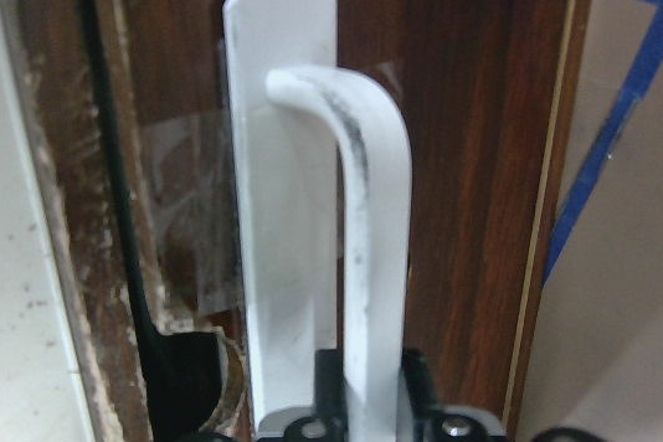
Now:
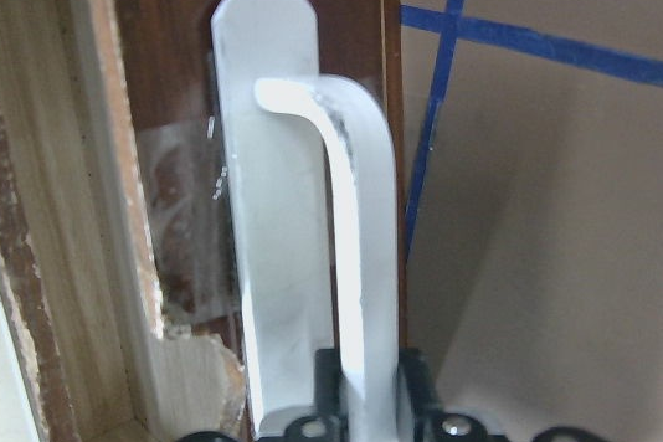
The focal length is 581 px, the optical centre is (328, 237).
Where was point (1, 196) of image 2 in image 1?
[91, 237]
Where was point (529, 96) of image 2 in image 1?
out of view
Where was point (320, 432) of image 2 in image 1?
moved
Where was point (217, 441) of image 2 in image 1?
on the gripper
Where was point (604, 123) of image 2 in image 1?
out of view
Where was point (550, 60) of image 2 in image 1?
out of view
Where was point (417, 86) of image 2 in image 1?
[605, 72]
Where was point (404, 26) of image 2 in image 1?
out of view
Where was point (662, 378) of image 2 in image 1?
out of view
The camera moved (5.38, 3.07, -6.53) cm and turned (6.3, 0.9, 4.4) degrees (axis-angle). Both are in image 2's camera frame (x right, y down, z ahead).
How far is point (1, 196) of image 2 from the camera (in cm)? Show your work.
In image 1: (91, 237)
Lens distortion: small
Without the rotation = (91, 237) rotated by (-6.3, -0.9, -4.4) degrees = (82, 320)
Parallax in y = 320 - 196 = 124 px
Pixels from centre = 320 - 237 = 83 px
Depth = (focal length · move down - pixels from centre · move ahead) / parallax = (581 · 3.07 - 83 · (-6.53)) / 124 = (1783.67 - (-541.99)) / 124 = 2325.66 / 124 = 18.8 cm
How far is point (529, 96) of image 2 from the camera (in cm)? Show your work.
In image 1: out of view, so can't triangulate
Depth ≈ 25.7 cm
